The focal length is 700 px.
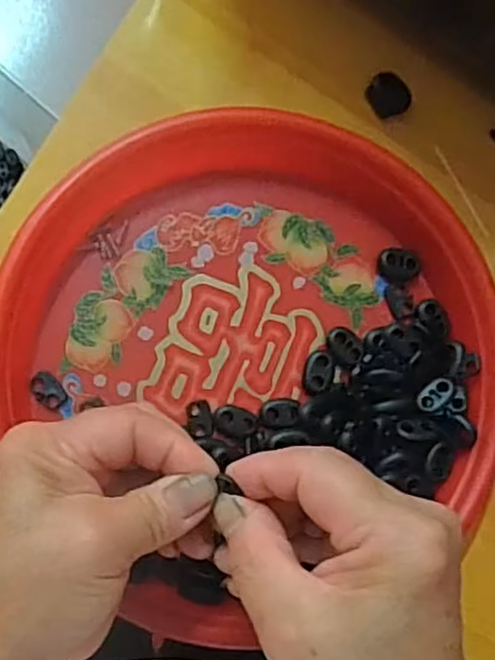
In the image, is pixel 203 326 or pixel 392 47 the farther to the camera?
pixel 392 47

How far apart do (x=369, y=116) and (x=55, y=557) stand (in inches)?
10.65

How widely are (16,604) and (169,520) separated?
59 millimetres

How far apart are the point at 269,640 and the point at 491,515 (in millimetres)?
186

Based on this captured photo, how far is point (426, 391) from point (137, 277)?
148 millimetres

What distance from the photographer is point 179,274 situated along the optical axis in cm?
34.1

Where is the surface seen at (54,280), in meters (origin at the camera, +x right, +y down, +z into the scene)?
(-0.091, -0.022, 0.328)

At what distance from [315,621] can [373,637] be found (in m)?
0.018

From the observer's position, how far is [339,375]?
34.3 centimetres

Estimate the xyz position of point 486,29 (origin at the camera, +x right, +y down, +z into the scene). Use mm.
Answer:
(118, -148, 388)

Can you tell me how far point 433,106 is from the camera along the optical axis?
0.385m

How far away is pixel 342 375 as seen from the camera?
34.2 centimetres

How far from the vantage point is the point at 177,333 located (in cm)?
33.6

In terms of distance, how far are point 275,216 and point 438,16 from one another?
0.137m

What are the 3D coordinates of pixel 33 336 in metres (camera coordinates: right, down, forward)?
(-0.100, 0.004, 0.321)

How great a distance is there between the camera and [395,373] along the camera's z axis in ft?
1.119

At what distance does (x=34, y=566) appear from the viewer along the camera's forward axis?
207 mm

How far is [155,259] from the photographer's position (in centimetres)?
34.0

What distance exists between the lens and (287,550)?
8.86 inches

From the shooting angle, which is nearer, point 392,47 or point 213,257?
point 213,257
